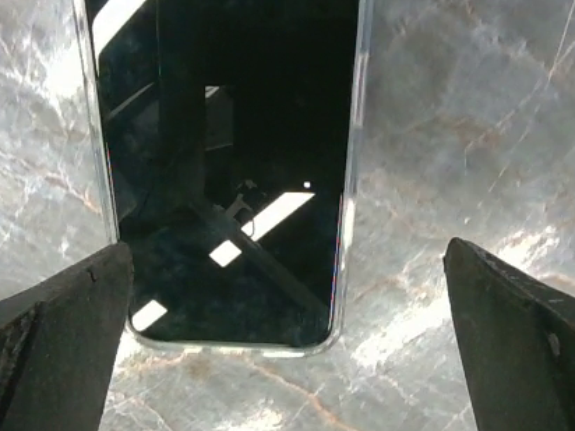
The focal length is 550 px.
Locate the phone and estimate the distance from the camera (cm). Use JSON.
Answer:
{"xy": [223, 89], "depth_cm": 15.5}

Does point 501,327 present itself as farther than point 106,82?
No

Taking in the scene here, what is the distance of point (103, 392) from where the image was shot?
0.438 feet

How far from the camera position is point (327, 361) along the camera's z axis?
205 mm

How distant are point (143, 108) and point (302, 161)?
0.049 meters

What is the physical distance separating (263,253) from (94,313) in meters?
0.066

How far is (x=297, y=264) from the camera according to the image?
18.2 cm

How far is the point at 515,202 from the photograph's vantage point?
0.560ft

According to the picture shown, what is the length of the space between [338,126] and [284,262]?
0.165ft

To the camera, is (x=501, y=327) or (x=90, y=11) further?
(x=90, y=11)

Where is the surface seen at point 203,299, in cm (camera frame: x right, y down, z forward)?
(-2.9, 2.9, 19.0)

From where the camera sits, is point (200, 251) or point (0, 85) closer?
point (0, 85)

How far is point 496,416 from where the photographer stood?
0.370 ft

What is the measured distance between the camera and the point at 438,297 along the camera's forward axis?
0.621ft

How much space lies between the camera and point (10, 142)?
0.546 ft

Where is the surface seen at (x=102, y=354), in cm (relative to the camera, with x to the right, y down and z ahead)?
(-4.4, 3.3, 13.1)

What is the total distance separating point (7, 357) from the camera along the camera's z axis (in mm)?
89

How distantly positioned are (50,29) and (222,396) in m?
0.144
